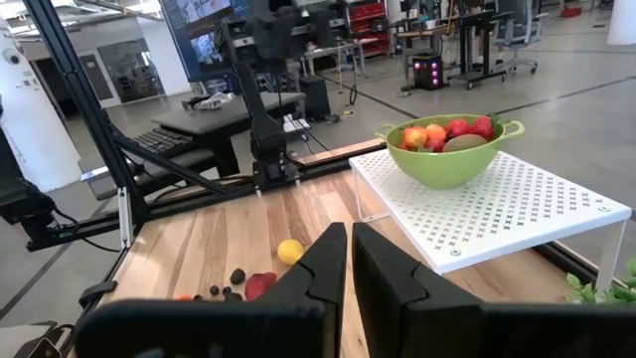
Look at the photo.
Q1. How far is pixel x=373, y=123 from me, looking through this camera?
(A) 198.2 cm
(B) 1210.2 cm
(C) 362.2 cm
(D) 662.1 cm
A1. C

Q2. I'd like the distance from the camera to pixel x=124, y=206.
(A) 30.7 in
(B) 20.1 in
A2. A

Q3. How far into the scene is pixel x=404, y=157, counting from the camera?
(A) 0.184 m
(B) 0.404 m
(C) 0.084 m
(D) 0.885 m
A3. B

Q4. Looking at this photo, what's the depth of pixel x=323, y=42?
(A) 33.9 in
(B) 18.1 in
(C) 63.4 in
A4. B

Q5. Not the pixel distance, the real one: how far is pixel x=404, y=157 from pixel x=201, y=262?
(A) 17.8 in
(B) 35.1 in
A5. A

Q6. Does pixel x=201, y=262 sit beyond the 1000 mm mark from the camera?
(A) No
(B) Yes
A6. A

